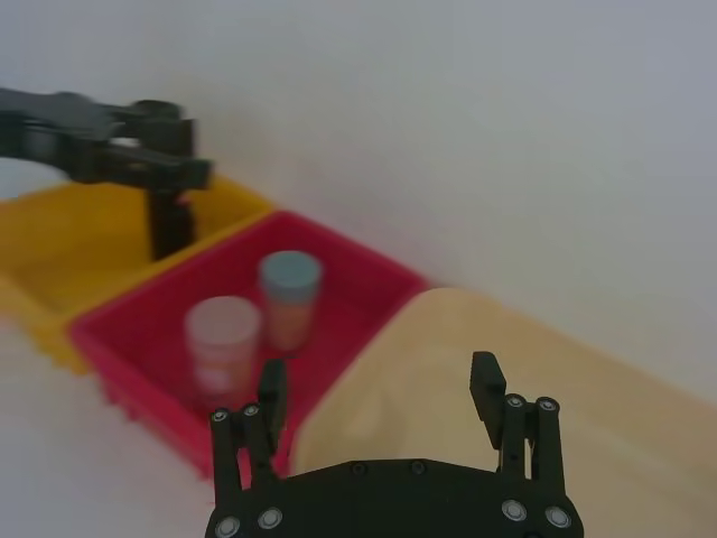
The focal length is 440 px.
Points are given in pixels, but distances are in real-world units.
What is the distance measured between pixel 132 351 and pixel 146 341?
1.3cm

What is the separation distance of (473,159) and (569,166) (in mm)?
74

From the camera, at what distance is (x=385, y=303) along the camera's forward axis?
0.450 m

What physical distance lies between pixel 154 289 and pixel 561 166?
13.05 inches

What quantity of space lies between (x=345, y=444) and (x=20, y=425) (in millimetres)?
236

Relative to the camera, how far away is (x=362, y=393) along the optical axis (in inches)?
13.72

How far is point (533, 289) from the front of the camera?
39.1 cm

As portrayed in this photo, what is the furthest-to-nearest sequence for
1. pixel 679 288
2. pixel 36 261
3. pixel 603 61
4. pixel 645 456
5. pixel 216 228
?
pixel 216 228 → pixel 36 261 → pixel 645 456 → pixel 679 288 → pixel 603 61

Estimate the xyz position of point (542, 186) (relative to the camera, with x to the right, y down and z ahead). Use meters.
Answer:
(0.145, -0.065, 0.349)

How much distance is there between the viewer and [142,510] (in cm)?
28.5

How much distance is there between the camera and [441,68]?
34.7cm

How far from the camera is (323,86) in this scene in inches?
15.93

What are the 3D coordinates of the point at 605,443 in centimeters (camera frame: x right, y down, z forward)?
(22.0, 15.6, 39.1)

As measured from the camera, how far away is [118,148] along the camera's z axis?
0.780 ft

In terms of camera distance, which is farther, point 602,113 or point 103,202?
point 103,202

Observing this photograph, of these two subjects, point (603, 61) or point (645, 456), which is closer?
point (603, 61)

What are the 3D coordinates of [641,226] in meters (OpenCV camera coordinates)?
(0.210, -0.031, 0.326)

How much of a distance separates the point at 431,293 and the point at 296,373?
140mm

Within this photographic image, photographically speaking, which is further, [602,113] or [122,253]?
[122,253]

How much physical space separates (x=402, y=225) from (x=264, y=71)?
7.93 inches

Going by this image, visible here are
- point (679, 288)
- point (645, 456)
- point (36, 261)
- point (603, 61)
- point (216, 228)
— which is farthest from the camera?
point (216, 228)

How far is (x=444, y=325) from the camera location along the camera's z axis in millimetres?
425

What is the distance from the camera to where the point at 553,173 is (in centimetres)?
34.0
